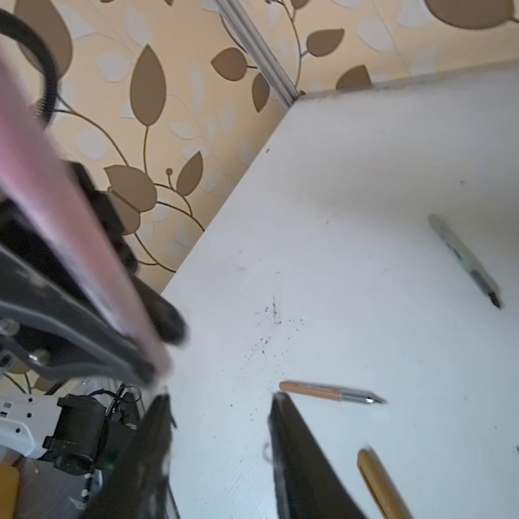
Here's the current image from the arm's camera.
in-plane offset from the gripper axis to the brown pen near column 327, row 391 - right 12.3 cm, then down 21.3 cm
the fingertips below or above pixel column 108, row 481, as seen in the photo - above
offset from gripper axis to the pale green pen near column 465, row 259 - right 26.1 cm, then down 7.8 cm
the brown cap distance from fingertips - 27.8 cm
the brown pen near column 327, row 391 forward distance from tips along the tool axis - 17.9 cm
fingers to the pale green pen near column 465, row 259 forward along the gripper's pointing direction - 22.4 cm
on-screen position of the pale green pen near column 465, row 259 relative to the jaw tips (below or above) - above
